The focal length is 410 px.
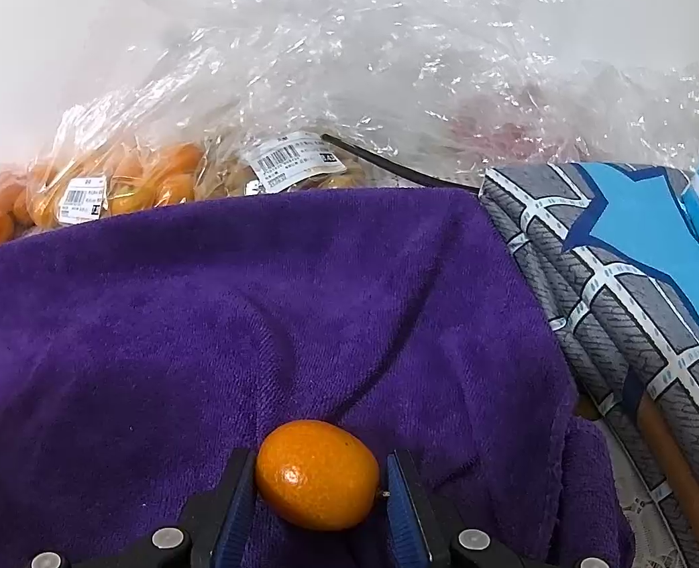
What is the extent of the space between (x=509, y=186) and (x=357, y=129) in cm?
11.4

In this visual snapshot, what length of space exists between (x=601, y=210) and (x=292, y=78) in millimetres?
215

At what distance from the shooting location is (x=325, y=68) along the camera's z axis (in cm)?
26.7

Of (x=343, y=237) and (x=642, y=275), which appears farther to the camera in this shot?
(x=343, y=237)

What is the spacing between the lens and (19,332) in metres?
0.183

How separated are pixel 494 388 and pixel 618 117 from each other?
1.002 ft

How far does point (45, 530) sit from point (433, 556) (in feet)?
0.465

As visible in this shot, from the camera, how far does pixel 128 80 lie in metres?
0.279

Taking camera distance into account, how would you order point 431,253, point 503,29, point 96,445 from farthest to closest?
point 503,29
point 431,253
point 96,445

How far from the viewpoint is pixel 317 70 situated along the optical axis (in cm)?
26.7

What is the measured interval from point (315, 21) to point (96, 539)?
0.334 metres

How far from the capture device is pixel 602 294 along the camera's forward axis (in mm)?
130

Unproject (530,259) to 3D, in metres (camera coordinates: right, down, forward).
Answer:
(0.080, -0.013, 0.170)

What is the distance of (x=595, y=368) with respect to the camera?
14.0 cm

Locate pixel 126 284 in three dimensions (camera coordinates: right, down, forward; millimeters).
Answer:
(-121, -3, 203)

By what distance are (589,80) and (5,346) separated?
1.565 feet

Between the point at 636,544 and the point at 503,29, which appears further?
the point at 503,29

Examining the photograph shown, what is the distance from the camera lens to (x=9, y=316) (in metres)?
0.189

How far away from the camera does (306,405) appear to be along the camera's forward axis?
0.464 feet

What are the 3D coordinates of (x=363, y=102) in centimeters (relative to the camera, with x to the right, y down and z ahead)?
(1.1, -12.5, 26.6)

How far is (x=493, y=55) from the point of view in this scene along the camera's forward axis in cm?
27.0

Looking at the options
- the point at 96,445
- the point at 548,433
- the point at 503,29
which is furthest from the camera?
the point at 503,29

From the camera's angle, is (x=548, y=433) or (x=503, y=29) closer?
(x=548, y=433)
